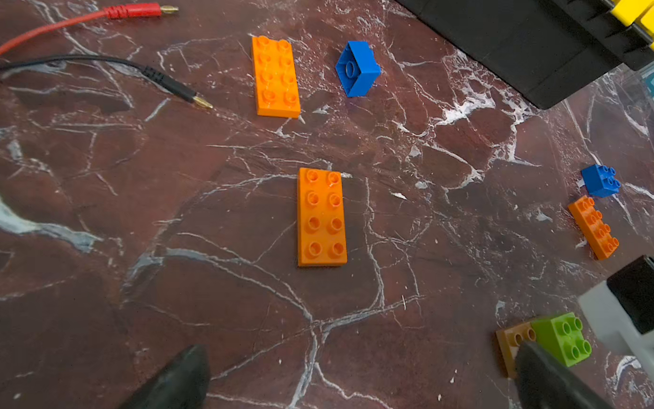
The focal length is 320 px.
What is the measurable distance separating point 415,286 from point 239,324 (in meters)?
0.13

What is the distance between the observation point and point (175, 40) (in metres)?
0.24

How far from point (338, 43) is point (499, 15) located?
185mm

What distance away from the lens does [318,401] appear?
195 mm

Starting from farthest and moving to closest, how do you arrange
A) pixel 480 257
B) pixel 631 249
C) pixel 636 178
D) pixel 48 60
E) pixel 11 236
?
1. pixel 636 178
2. pixel 631 249
3. pixel 480 257
4. pixel 48 60
5. pixel 11 236

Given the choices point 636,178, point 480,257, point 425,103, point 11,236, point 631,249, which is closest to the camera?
point 11,236

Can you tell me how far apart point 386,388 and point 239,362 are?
0.09 m

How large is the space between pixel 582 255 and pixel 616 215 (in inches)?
4.56

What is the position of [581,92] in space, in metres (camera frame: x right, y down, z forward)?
(0.409, -0.167, 0.458)

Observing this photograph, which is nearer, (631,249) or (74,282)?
(74,282)

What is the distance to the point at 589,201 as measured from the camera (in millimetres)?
338

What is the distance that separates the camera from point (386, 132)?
28.2 cm

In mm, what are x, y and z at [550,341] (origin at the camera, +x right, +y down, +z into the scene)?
(176, 100, 241)

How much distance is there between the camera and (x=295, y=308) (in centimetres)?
20.8

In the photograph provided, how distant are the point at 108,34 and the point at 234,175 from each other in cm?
12.3

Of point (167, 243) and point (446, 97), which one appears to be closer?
point (167, 243)

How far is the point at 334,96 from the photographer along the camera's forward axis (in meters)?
0.28

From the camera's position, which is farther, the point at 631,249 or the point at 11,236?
the point at 631,249

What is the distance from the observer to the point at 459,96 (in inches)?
13.37

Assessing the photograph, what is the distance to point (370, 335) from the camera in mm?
218

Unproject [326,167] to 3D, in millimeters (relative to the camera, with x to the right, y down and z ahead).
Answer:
(1, -28, 249)

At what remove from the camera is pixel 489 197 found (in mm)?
303

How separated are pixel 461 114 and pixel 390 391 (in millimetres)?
260
